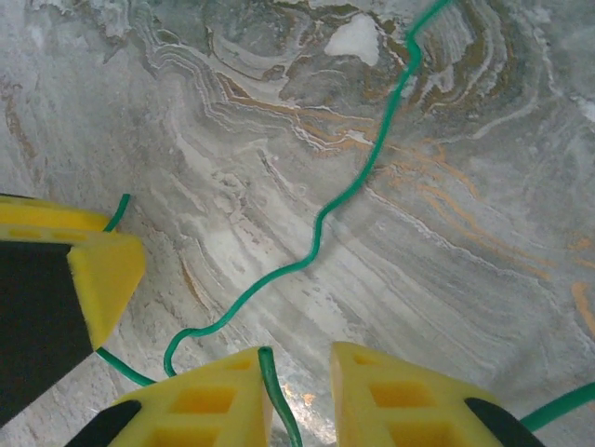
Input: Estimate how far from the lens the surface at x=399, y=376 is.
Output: The estimated depth of the surface at x=399, y=376 from the camera is 0.072 meters.
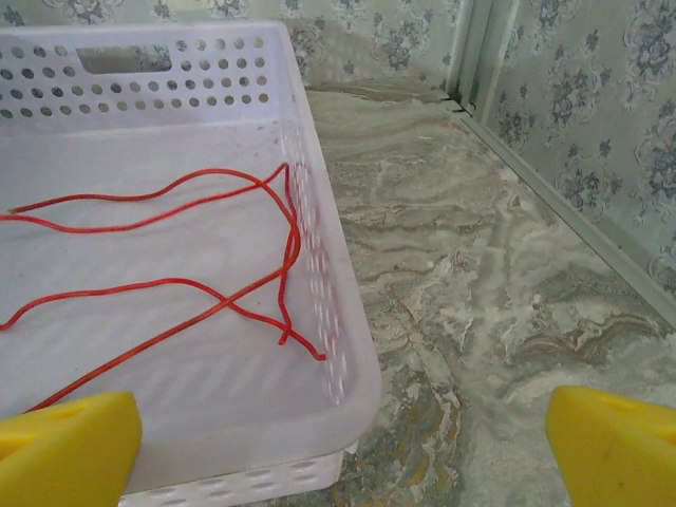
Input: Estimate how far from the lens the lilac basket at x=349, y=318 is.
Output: The estimated depth of the lilac basket at x=349, y=318 from the camera is 0.128 meters.
